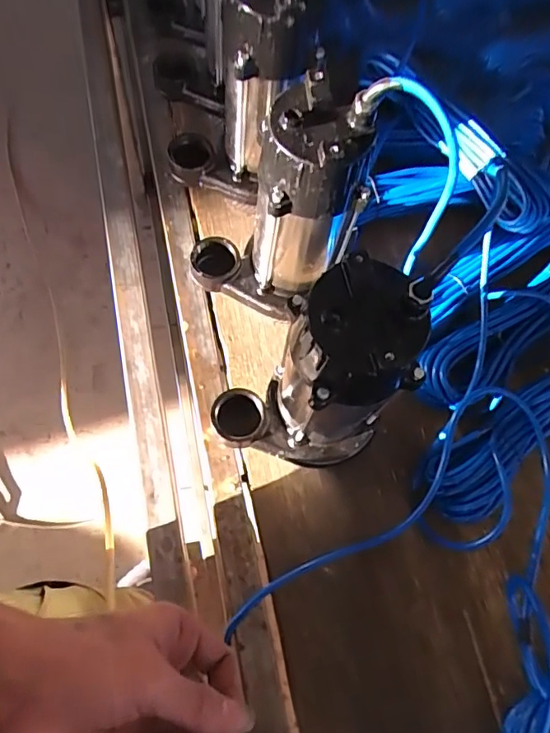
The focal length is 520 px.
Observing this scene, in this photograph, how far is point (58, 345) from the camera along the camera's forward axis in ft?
4.776

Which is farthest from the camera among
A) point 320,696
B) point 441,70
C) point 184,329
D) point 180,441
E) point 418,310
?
point 180,441

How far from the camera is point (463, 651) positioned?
52.8cm

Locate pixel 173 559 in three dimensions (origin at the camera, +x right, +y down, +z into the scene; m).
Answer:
(-0.104, 0.197, 0.536)

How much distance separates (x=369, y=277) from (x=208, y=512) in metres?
1.036

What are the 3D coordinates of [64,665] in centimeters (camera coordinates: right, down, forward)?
(-10.2, 14.5, 25.5)

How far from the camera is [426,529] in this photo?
0.553 metres

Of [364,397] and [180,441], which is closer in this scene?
[364,397]

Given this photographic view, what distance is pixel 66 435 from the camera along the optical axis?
4.411 feet

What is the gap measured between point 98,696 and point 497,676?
0.430 meters

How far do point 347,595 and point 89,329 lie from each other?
1.164 m

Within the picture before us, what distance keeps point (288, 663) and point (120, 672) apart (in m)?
0.305

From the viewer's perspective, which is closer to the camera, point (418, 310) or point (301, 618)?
point (418, 310)

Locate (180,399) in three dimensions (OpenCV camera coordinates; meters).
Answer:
(-0.235, 0.083, 1.307)

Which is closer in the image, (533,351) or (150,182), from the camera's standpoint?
(533,351)

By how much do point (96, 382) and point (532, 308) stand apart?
1.079 metres

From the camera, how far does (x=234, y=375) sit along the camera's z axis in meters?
0.615

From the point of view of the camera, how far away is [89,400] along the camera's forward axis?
1363 millimetres

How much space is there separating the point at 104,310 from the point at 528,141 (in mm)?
1123

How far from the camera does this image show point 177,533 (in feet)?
1.783

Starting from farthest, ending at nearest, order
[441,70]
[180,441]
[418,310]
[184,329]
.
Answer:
[180,441] > [441,70] > [184,329] > [418,310]

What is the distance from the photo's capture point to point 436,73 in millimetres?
907

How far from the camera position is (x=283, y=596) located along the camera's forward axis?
0.527 m
